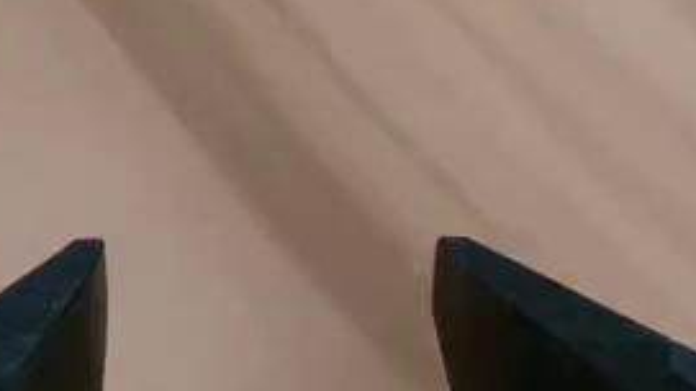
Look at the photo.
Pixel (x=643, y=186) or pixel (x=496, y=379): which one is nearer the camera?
Looks like pixel (x=496, y=379).
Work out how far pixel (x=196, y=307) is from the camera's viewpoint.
Roughly 25.6 cm.
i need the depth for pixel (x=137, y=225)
About 26.1 cm from the camera.
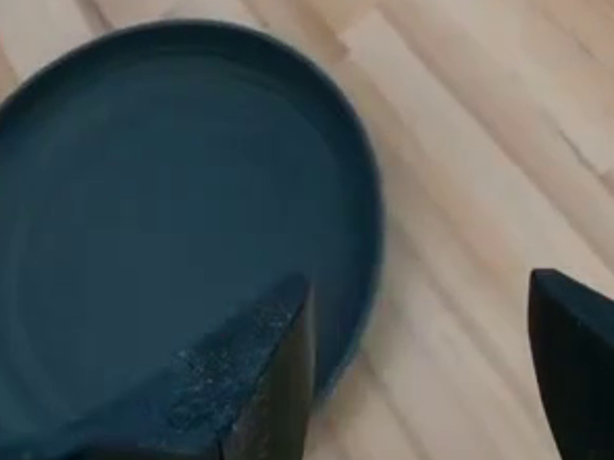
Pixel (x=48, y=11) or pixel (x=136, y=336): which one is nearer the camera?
Looks like pixel (x=136, y=336).
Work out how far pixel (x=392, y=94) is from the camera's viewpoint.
Roughly 28.8 cm.
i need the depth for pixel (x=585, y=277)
About 24.5 cm from the camera.
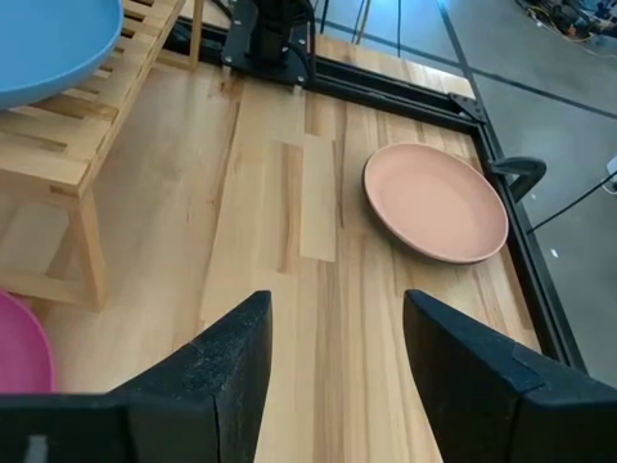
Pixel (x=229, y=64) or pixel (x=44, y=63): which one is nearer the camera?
Looks like pixel (x=44, y=63).
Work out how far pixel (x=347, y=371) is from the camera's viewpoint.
Roughly 39.5 cm.
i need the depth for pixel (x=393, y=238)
About 51.6 cm from the camera.
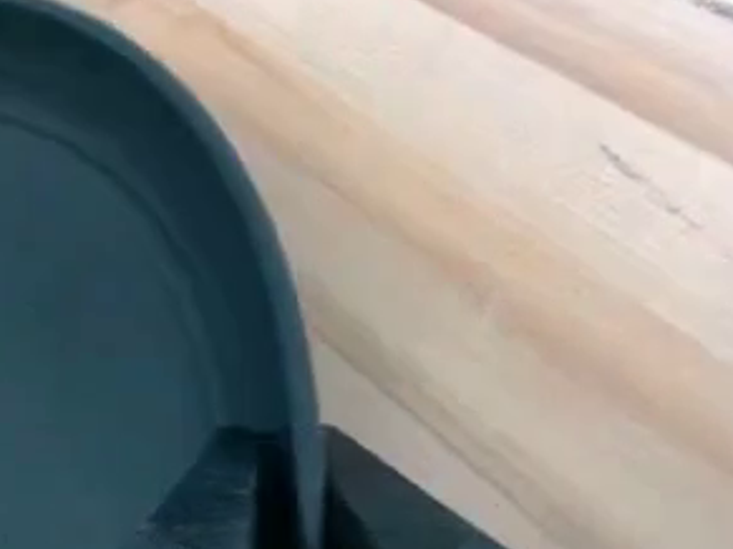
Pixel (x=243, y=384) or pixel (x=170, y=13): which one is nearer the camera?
Looks like pixel (x=243, y=384).
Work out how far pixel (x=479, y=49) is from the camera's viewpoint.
Roughly 14.2 cm.
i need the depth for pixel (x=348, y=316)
About 12.4 cm from the camera.
